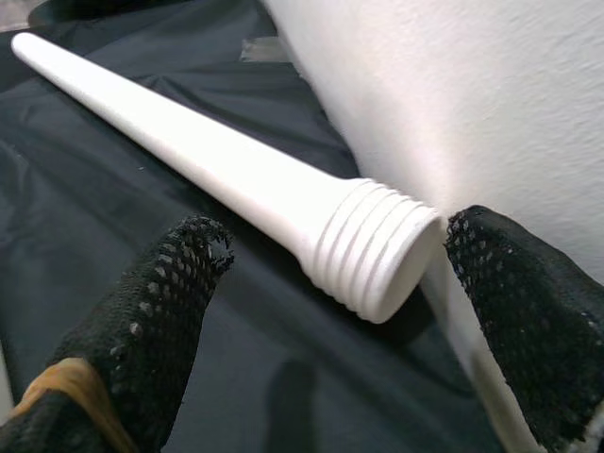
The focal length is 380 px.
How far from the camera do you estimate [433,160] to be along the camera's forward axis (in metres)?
0.153

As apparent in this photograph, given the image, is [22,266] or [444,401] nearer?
[444,401]

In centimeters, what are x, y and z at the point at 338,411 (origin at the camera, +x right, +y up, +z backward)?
(1.3, -6.6, -13.4)

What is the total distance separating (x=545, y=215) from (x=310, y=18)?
0.240 metres

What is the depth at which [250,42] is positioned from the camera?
0.401 meters

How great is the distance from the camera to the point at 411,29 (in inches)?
5.86

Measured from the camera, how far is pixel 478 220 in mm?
91

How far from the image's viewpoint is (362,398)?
5.34 inches

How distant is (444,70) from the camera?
134 mm

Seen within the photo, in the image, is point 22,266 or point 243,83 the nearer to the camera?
point 22,266

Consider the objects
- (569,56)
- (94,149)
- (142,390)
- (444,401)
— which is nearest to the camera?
(142,390)

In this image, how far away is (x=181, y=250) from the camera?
80mm

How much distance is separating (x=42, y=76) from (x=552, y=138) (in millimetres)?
430

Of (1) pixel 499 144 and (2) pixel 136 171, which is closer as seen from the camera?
(1) pixel 499 144

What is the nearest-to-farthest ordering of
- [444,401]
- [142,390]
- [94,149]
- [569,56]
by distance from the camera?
[142,390] → [569,56] → [444,401] → [94,149]

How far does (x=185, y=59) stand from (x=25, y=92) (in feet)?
0.481

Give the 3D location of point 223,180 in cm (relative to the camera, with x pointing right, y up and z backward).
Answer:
(-3.6, 2.0, -17.7)

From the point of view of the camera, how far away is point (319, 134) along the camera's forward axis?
25.9 cm

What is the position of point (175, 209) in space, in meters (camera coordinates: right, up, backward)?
(-0.070, 0.008, -0.214)

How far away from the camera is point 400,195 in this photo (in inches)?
5.66

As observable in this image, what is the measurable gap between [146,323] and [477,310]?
72 millimetres

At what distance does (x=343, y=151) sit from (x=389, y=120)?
0.193 ft

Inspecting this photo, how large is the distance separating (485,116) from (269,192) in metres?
0.083
